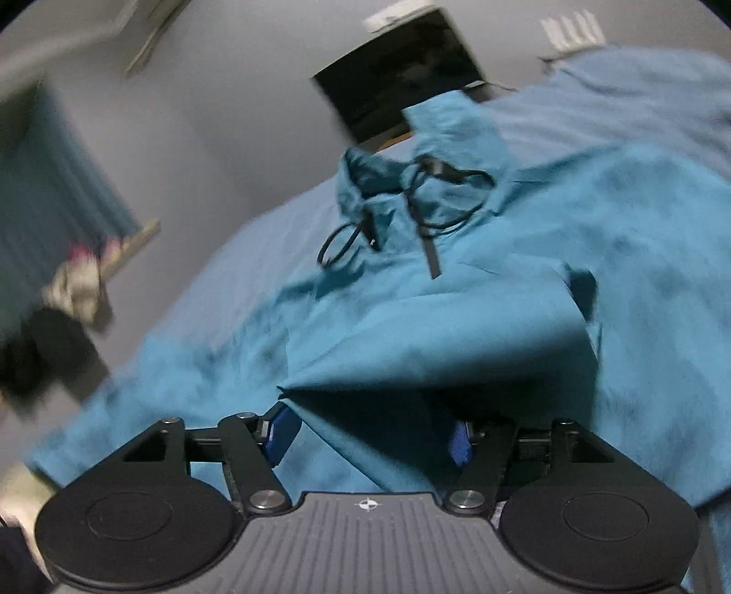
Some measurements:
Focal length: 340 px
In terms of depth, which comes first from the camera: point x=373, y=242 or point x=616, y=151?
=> point x=616, y=151
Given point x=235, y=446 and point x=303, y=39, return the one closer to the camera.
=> point x=235, y=446
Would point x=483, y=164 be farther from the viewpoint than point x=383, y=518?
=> yes
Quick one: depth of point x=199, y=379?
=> ~358 mm
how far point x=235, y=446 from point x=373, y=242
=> ~297 mm
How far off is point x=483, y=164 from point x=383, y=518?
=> ~359 mm
